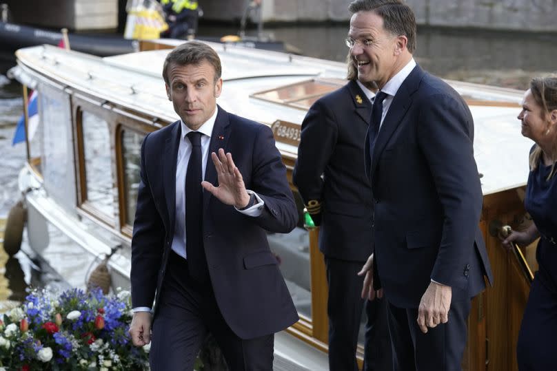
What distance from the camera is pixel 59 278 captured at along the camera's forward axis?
15.3m

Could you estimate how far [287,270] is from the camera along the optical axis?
34.7 ft

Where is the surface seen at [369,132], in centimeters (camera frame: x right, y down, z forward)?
(30, -17, 588)

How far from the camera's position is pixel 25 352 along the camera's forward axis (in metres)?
7.72

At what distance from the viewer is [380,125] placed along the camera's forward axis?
18.5 ft

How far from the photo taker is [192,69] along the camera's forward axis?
571cm

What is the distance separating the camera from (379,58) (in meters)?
5.44

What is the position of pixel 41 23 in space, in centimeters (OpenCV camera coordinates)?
(-841, -576, 6344)

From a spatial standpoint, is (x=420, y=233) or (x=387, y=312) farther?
(x=387, y=312)

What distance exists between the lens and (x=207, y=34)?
62.8 m

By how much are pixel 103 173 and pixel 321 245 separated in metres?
5.74

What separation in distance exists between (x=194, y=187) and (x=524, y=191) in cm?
176

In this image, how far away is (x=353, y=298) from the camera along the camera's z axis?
7.39m

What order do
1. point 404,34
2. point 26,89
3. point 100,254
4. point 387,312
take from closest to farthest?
point 404,34, point 387,312, point 100,254, point 26,89

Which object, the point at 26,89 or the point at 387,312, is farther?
the point at 26,89

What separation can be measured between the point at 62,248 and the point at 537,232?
7922mm

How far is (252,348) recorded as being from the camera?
5.94 metres

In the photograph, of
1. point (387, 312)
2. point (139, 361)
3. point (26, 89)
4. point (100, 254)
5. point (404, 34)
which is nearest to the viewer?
point (404, 34)

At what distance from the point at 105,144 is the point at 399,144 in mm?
7351

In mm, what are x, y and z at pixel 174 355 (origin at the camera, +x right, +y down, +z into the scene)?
(-343, 559, 5875)

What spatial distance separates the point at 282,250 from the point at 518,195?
397 cm

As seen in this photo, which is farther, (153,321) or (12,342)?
(12,342)

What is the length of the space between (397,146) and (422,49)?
4857cm
